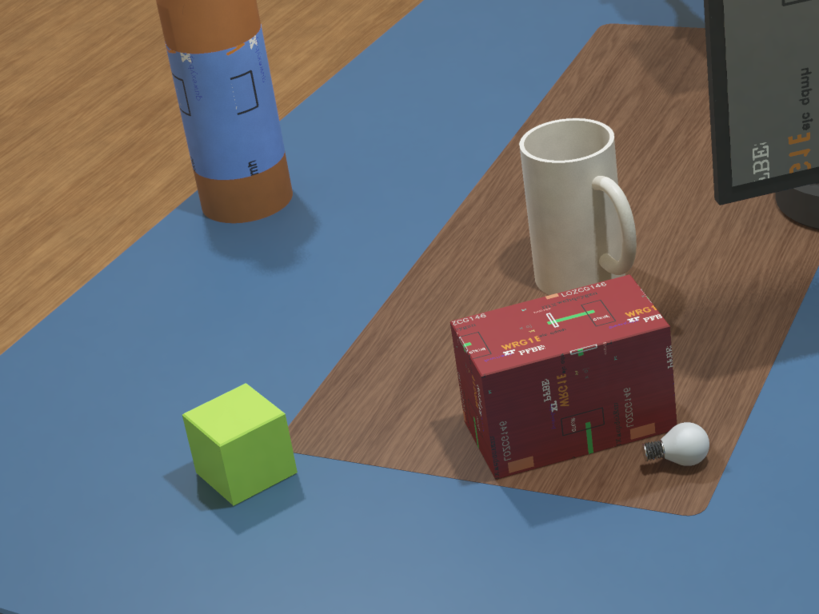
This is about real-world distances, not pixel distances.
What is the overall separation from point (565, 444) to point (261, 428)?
0.192 meters

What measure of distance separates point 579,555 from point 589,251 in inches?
11.32

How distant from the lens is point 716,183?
1152 mm

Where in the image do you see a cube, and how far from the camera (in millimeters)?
(240, 444), 1174 millimeters

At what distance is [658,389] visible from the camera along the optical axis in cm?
117.6

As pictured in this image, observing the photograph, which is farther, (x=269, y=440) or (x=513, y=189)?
(x=513, y=189)

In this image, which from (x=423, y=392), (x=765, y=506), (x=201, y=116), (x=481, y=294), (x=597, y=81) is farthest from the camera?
(x=597, y=81)

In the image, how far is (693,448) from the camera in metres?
1.147

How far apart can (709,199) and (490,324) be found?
0.328 meters

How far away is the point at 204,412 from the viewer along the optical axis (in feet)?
3.930

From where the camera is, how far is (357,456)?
1218 mm

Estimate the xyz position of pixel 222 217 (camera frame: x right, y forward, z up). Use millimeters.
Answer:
(-151, 1512, 72)

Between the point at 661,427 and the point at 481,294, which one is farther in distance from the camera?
the point at 481,294

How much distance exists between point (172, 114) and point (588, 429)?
286.6 centimetres

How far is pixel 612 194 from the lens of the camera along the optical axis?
1281 millimetres

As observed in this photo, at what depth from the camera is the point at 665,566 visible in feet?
3.567

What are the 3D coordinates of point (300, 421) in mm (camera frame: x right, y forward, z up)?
(-73, 1261, -77)

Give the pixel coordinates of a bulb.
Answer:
[680, 445]

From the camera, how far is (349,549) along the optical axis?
113.9cm
